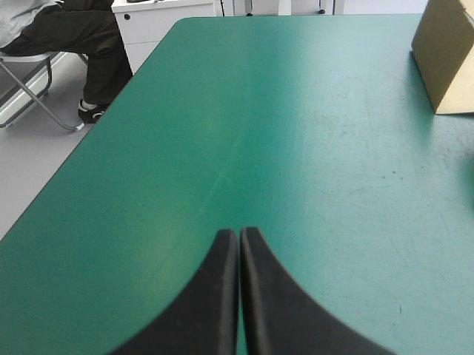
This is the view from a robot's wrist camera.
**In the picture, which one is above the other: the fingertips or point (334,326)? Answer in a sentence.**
In the picture, the fingertips are above point (334,326).

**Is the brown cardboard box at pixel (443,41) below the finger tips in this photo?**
No.

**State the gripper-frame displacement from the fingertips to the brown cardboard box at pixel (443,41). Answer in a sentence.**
24.2 centimetres to the right, 4.9 centimetres up and 34.4 centimetres forward to get there.

